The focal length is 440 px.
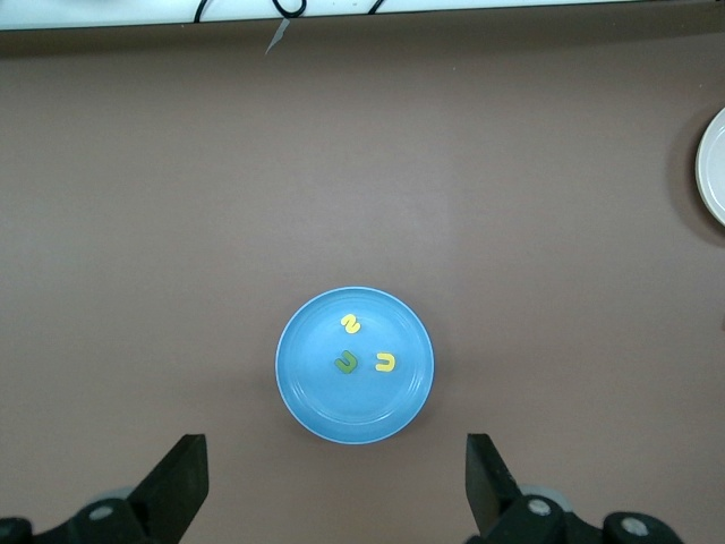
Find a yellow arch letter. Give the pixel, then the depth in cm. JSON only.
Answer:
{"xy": [385, 362], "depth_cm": 56.4}

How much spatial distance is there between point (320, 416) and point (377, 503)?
14.0cm

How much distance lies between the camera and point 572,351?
574 mm

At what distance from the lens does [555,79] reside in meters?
0.57

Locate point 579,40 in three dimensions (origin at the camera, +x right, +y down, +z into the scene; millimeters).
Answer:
(282, -313, 575)

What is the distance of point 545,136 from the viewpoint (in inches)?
22.59

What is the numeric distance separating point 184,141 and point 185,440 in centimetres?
51.9

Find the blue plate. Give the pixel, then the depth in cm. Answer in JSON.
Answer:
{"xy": [339, 413], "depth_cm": 56.5}

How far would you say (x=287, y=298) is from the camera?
1.872ft

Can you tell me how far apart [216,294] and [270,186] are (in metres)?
0.16

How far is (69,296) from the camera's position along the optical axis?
0.57m

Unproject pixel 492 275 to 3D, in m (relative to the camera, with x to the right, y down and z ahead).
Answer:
(0.165, -0.001, 0.573)

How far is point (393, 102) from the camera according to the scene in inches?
22.53

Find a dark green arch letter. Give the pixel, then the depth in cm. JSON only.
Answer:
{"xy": [346, 362], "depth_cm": 56.4}

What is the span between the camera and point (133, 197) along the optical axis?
1.866ft

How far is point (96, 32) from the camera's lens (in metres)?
0.57

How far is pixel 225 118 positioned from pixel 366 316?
31.6cm
